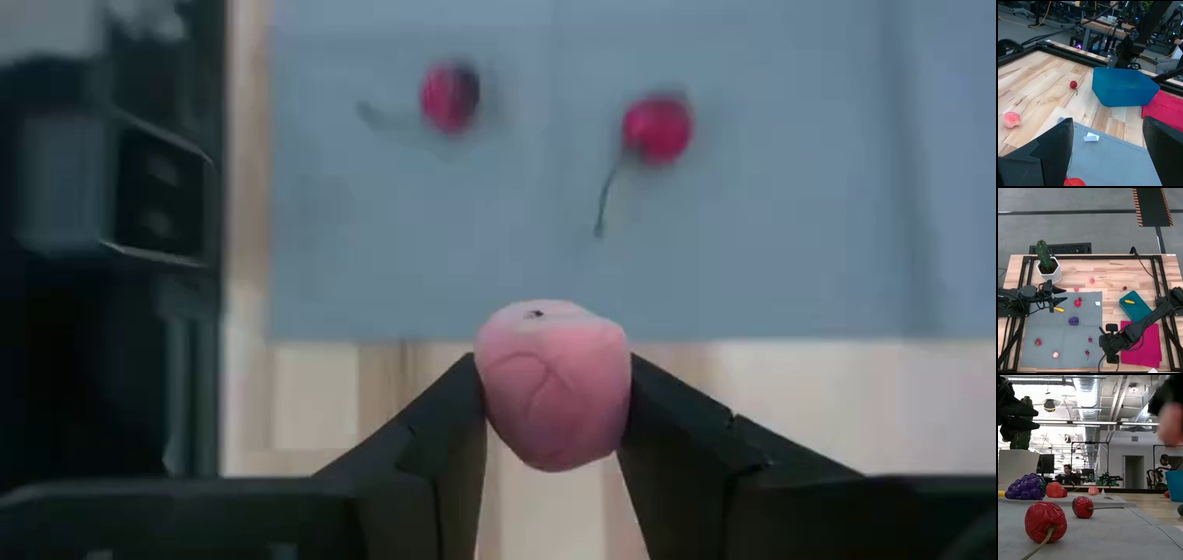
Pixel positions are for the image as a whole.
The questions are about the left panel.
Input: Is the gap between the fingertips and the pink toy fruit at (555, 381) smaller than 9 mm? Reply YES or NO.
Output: NO
